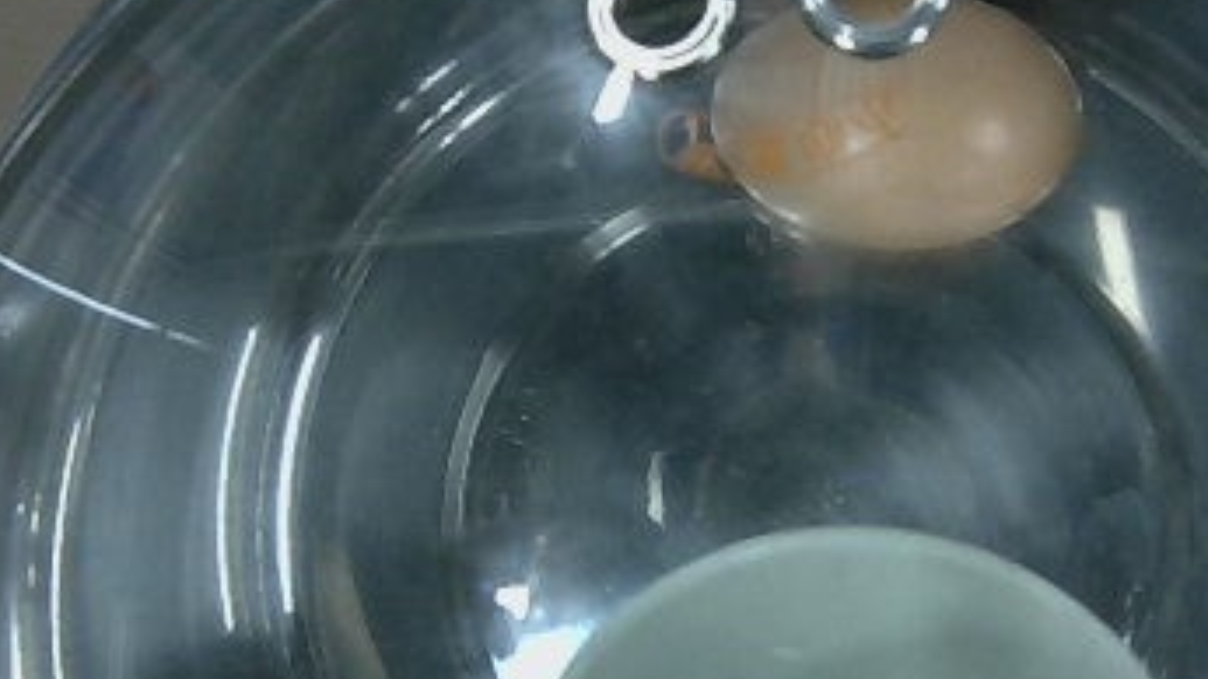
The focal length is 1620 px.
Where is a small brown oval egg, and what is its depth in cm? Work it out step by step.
Position in the image: (915, 148)
Opposite edges: (717, 146), (1079, 109)
Span in pixels = √((1079 - 717)² + (146 - 109)²) = 364 px
Real span ≈ 5.7 cm
Distance = focal length · real span / span in pixels = 1620 · 5.7 / 364 = 25.4 cm
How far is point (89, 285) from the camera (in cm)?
20.4
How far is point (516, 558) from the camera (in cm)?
28.8
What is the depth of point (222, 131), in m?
0.207
